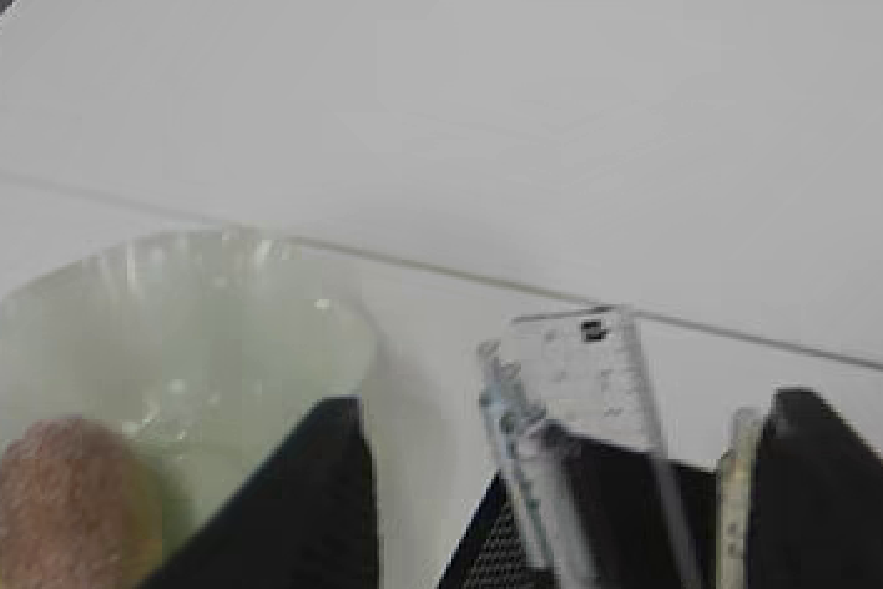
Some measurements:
**Question:** Does the ruler at (612, 385) appear on the right-hand side relative to the gripper? (yes/no)
**Answer:** yes

**Question:** What's the approach distance from the fingertips to the ruler at (612, 385)? Round it.
**Answer:** 13 cm

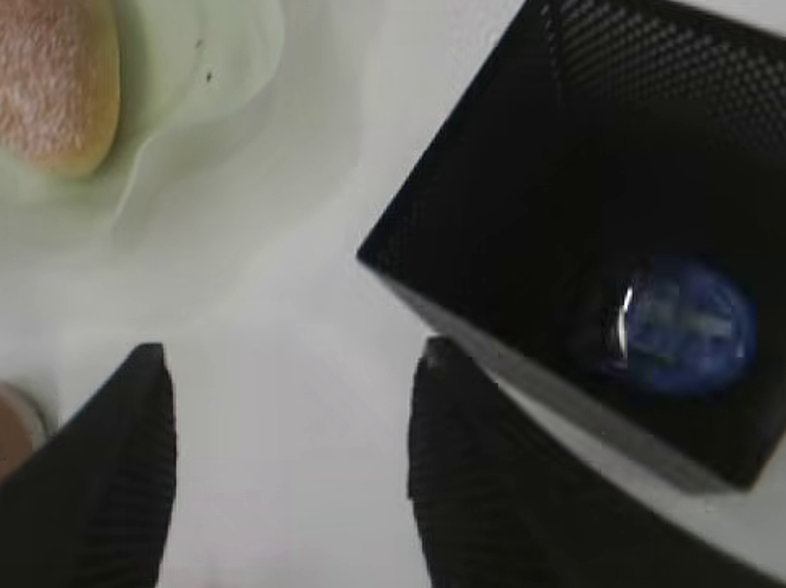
**Question:** Does the bread at (25, 42) appear on the right-hand side relative to the gripper? (yes/no)
**Answer:** no

**Question:** What's the approach distance from the fingertips to the bread at (25, 42)? Round it.
**Answer:** 18 cm

